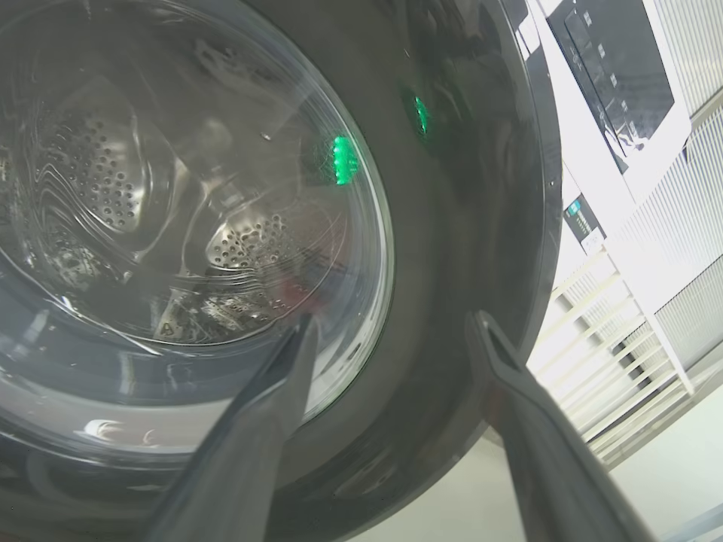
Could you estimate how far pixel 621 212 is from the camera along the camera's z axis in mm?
325

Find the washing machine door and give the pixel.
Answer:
(467,188)

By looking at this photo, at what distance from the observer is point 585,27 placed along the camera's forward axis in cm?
23.8

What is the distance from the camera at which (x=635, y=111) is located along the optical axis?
28.3 cm

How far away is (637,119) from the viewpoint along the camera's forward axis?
11.31 inches

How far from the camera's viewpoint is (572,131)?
27.0cm

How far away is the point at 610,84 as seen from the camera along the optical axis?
0.263m

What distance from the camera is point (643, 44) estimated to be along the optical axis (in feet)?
0.855

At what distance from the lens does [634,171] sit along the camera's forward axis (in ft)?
1.014
